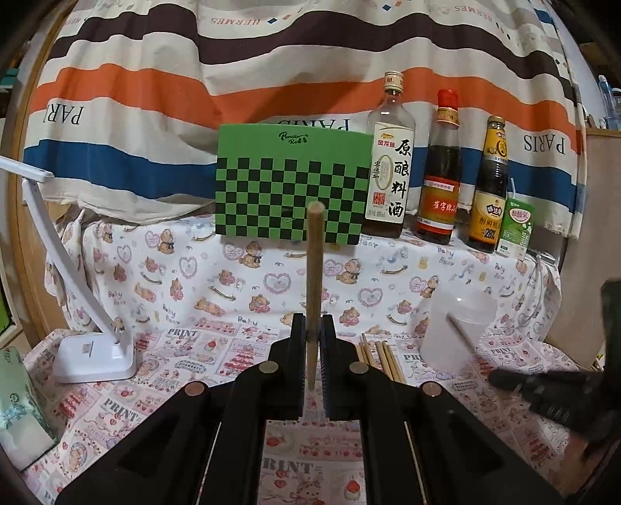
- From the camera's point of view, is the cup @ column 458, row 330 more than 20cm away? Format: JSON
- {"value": true}
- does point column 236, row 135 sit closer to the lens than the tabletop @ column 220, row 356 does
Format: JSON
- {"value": true}
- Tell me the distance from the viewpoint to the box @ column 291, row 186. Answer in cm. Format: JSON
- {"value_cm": 25}
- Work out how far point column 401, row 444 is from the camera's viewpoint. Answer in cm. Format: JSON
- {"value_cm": 4}
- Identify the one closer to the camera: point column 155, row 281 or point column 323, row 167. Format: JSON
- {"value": "point column 323, row 167"}
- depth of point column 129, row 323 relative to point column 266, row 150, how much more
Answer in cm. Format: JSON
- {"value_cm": 10}
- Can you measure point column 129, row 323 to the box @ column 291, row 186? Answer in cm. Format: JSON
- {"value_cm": 37}
